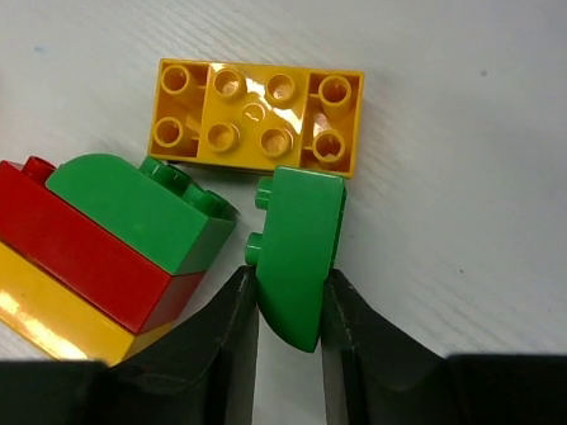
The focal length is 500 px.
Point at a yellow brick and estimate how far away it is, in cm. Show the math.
Pixel: (263, 118)
Endpoints: (154, 110), (359, 125)
Span in pixels = √((359 − 154)² + (125 − 110)²) = 206 px
Real span ≈ 6.1 cm
Distance = focal length × real span / span in pixels = 500 × 6.1 / 206 = 14.8 cm
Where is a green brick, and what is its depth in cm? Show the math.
Pixel: (179, 223)
Endpoints: (119, 237), (167, 165)
Span in pixels = √((167 − 119)² + (237 − 165)²) = 87 px
Real span ≈ 2.4 cm
Distance = focal length × real span / span in pixels = 500 × 2.4 / 87 = 13.8 cm
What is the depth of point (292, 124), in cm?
14.3
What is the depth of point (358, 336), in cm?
9.1
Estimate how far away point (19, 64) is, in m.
0.180
